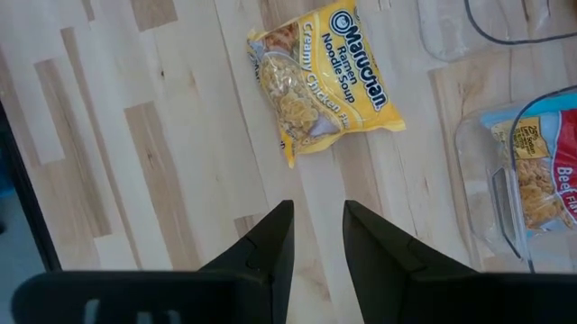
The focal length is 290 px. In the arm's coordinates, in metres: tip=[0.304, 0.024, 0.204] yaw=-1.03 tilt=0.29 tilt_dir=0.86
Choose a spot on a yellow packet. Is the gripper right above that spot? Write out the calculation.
Yellow packet: pixel (317, 73)
Where the gripper would land: (319, 165)
Gap right in the image ≈ -0.003 m
Gap up in the image ≈ 0.092 m
Image right, in the arm's axes = (cos(yaw), sin(yaw)) = (cos(-1.03), sin(-1.03)) = (0.515, -0.857)
Image up, in the arm's axes = (-sin(yaw), cos(yaw)) = (0.857, 0.515)
Move = gap right × image right + gap up × image up = -0.003 × (0.515, -0.857) + 0.092 × (0.857, 0.515) = (0.077, 0.050) m
Target = tip + move = (0.304, 0.024) + (0.077, 0.050) = (0.381, 0.074) m
Distance to move = √(0.077² + 0.050²) = 0.092 m
Lined up (within 0.02 m)? 0.092 ≥ 0.02, so no
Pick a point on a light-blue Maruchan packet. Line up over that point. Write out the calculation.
Light-blue Maruchan packet: pixel (545, 130)
Where the gripper would land: (319, 165)
Gap right in the image ≈ 0.197 m
Gap up in the image ≈ 0.036 m
Image right, in the arm's axes = (cos(yaw), sin(yaw)) = (cos(-1.03), sin(-1.03)) = (0.515, -0.857)
Image up, in the arm's axes = (-sin(yaw), cos(yaw)) = (0.857, 0.515)
Move = gap right × image right + gap up × image up = 0.197 × (0.515, -0.857) + 0.036 × (0.857, 0.515) = (0.132, -0.150) m
Target = tip + move = (0.304, 0.024) + (0.132, -0.150) = (0.436, -0.126) m
Distance to move = √(0.132² + (-0.150)²) = 0.200 m
Lined up before moving (within 0.02 m)? 0.200 ≥ 0.02, so no
